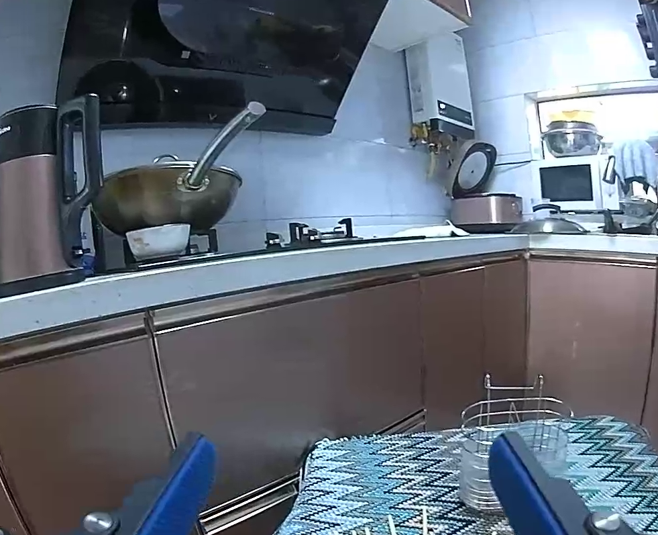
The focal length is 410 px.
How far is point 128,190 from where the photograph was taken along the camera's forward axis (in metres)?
0.670

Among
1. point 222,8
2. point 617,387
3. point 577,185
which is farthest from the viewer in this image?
point 577,185

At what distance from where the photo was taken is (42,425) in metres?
0.397

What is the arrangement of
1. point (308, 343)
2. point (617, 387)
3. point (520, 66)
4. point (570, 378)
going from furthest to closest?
point (520, 66) > point (570, 378) > point (617, 387) > point (308, 343)

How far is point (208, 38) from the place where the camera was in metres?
0.812

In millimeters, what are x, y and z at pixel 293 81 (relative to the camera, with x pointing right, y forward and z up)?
(-111, 1152, 563)

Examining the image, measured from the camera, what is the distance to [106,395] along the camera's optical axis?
18.06 inches

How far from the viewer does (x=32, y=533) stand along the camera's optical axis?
1.175ft

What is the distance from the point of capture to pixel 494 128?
1851 millimetres

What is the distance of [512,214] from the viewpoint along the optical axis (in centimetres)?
163.0

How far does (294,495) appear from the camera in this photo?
64.6cm

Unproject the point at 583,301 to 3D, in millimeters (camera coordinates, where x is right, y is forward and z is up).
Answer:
(795, 1111, -83)

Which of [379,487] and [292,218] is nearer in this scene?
[379,487]

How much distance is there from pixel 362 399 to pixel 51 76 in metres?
1.125

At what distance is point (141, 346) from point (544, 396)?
1.276m

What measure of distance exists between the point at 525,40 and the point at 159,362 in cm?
207.2

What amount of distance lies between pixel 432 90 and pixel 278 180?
2.724 feet

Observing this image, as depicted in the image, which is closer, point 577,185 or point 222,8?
point 222,8

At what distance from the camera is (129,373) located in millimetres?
482

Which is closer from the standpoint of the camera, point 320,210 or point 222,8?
point 222,8

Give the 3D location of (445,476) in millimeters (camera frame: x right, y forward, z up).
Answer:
(173, 541, -309)

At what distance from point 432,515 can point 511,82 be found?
1.954m

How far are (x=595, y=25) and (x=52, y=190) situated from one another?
2.098m
